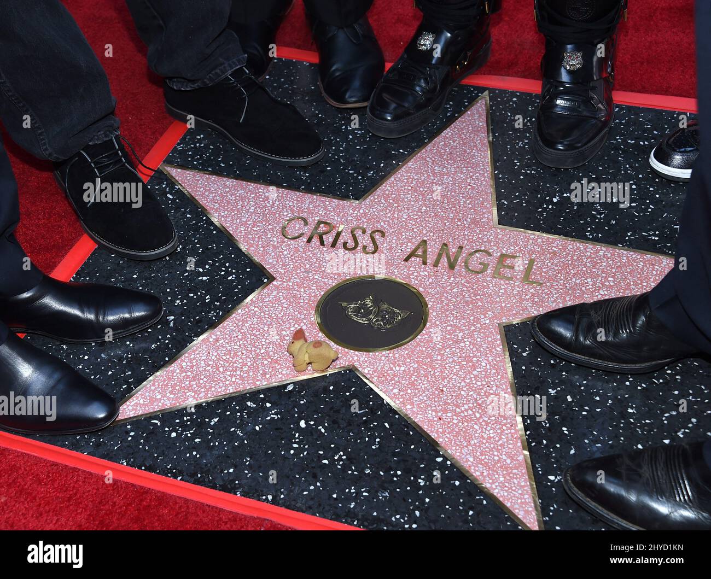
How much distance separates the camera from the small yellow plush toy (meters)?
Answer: Approximately 1.61 m.
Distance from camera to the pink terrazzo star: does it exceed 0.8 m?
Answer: Yes
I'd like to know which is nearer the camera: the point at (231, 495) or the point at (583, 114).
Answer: The point at (231, 495) sits closer.
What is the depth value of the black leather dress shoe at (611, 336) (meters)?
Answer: I'd say 1.57 m.
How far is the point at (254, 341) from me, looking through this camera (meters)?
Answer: 1.67 m.
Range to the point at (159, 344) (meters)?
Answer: Somewhere near 1.68 m.
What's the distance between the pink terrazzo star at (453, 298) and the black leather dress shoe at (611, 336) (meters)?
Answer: 0.27 m or so.
